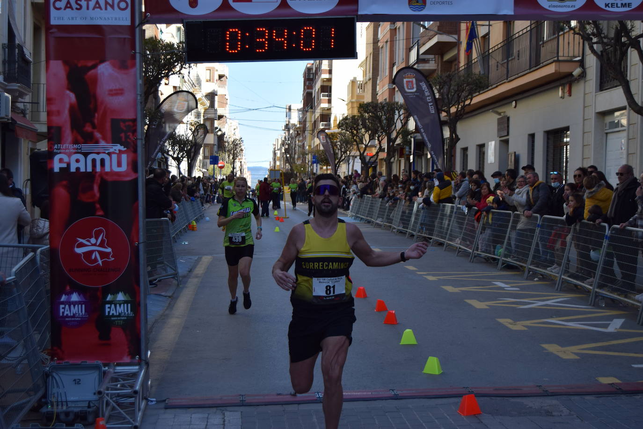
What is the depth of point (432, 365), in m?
6.40
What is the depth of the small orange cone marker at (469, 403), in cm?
527.7
